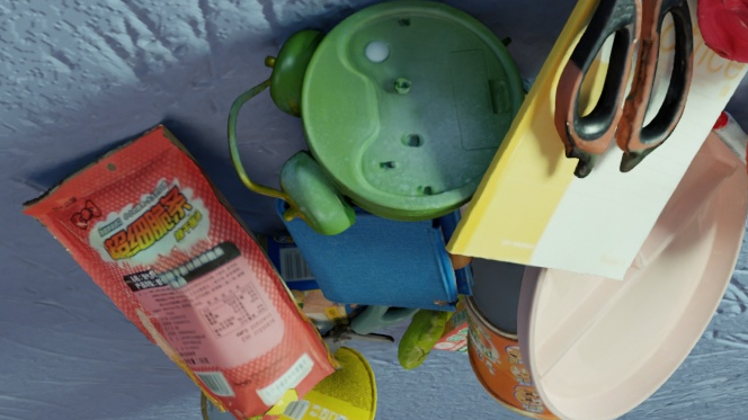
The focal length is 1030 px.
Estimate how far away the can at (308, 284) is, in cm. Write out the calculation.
Endpoints: (257, 235), (345, 322)
True size ≈ 9.7 cm
Apparent size = √((345 − 257)² + (322 − 235)²) = 124 px
Distance = focal length × true size / apparent size = 1030 × 9.7 / 124 = 80.6 cm
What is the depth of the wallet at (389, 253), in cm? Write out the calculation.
Endpoints: (285, 222), (455, 227)
True size ≈ 10.5 cm
Apparent size = √((455 − 285)² + (227 − 222)²) = 170 px
Distance = focal length × true size / apparent size = 1030 × 10.5 / 170 = 63.6 cm
